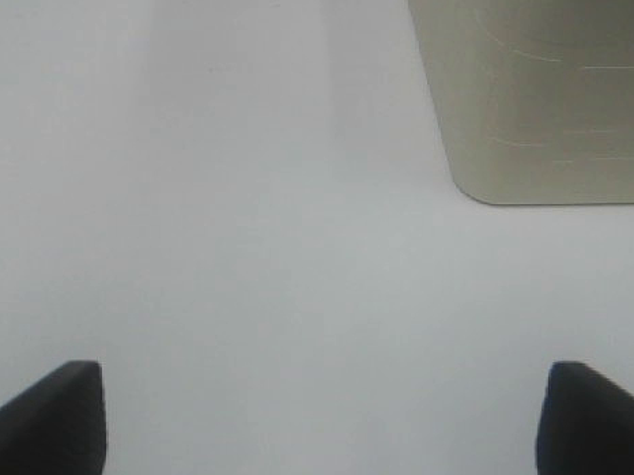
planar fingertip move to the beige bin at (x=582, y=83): 0.157 meters to the right / 0.013 meters up
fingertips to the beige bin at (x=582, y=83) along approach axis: 0.299 meters
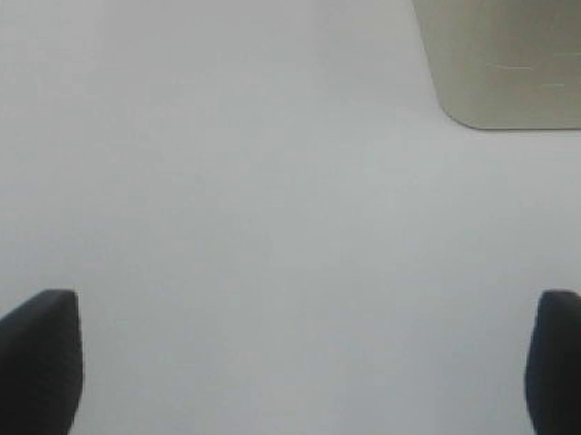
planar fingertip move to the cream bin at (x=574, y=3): 0.157 meters to the right / 0.013 meters up
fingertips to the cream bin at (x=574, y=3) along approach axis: 0.298 meters
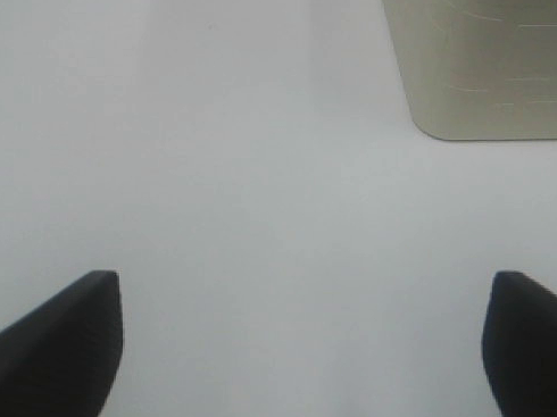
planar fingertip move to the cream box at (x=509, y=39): 0.148 meters to the right / 0.013 meters up
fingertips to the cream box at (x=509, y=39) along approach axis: 0.297 meters
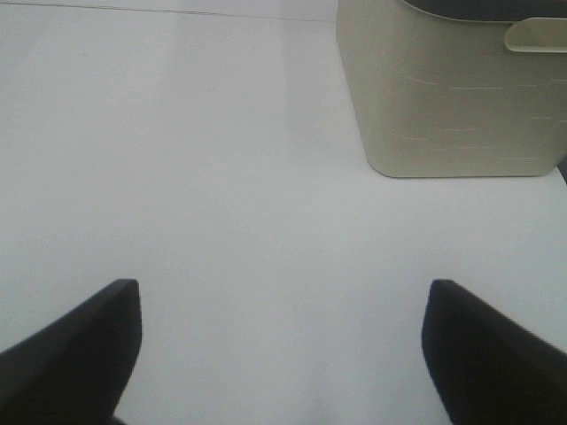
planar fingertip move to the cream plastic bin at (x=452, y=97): 0.156 meters to the right / 0.013 meters up
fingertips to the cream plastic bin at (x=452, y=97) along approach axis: 0.298 meters
